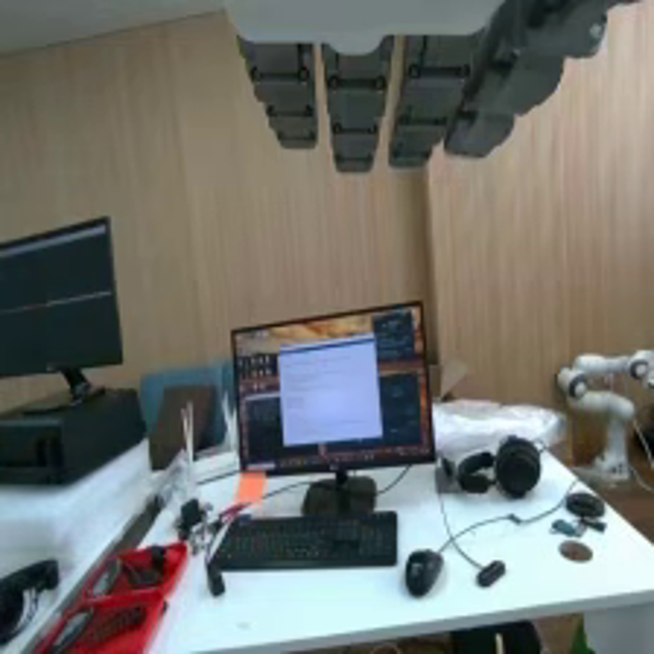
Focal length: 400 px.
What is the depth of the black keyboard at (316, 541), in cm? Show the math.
True span: about 40.9 cm
Endpoints: (222, 545), (394, 538)
Apparent span = sqrt((394 - 222)^2 + (545 - 538)^2) = 172 px
Depth = focal length * true span / apparent span = 400 * 40.9 / 172 = 95.1 cm
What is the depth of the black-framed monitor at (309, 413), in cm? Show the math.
True span: about 50.7 cm
Endpoints: (240, 419), (429, 403)
Apparent span = sqrt((429 - 240)^2 + (419 - 403)^2) = 190 px
Depth = focal length * true span / apparent span = 400 * 50.7 / 190 = 106.7 cm
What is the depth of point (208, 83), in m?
2.54
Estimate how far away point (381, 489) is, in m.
1.12
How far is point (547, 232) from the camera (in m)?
2.38
